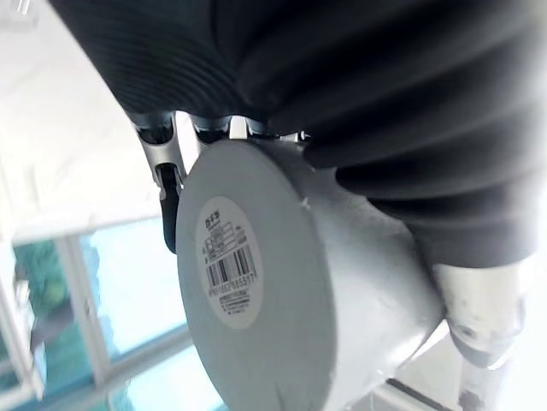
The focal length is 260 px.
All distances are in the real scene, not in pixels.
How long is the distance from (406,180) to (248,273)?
0.180ft

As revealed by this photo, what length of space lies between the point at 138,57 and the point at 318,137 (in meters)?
0.048

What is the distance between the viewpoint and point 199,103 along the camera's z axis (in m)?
0.078

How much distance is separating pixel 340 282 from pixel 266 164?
0.037 metres

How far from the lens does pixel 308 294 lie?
0.067 meters

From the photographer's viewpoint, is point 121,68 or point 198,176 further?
point 198,176

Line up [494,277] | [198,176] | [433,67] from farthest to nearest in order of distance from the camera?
[198,176]
[494,277]
[433,67]

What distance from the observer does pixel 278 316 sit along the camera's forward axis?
7.8 cm

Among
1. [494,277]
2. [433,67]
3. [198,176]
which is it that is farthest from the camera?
[198,176]

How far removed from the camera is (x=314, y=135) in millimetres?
64

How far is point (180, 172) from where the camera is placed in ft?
0.439

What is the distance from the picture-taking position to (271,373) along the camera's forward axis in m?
0.082

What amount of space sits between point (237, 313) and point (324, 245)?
0.163ft

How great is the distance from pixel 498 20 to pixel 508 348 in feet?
0.290

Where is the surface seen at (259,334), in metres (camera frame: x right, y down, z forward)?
(-0.007, 0.040, 0.086)

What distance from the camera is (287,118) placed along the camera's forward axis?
6.2cm

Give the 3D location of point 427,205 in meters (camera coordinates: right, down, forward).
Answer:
(0.035, -0.002, 0.061)

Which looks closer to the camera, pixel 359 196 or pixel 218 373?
pixel 359 196

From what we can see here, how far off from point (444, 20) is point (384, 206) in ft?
0.131

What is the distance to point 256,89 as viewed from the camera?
0.197ft

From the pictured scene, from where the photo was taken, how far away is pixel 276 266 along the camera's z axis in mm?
75

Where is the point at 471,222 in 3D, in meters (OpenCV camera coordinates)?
(0.043, 0.002, 0.059)

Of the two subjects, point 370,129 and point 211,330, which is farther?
point 211,330
